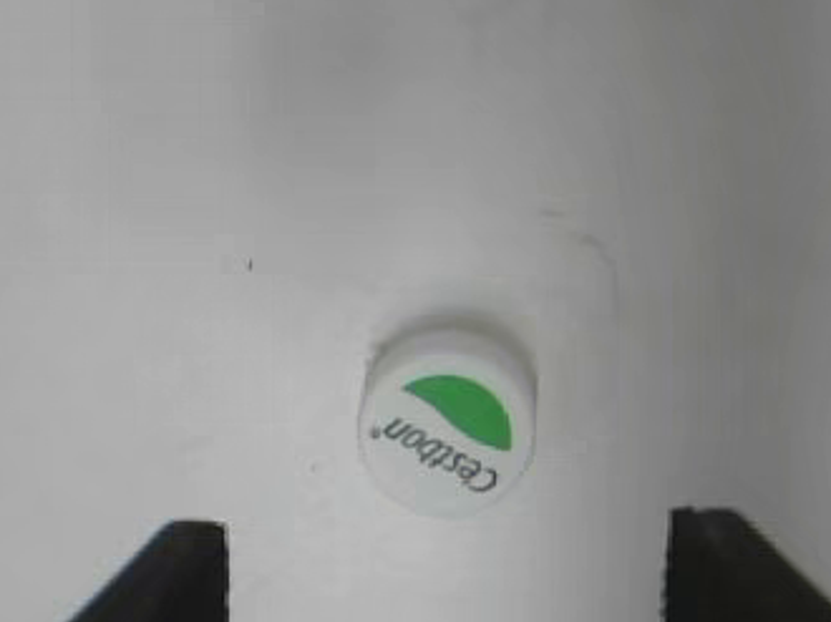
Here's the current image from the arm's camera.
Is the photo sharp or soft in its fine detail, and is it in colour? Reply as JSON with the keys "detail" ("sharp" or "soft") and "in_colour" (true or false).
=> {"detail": "soft", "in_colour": true}
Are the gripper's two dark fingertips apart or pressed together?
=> Apart
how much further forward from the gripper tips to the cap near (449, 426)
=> 0.081 metres.
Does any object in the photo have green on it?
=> Yes, it does
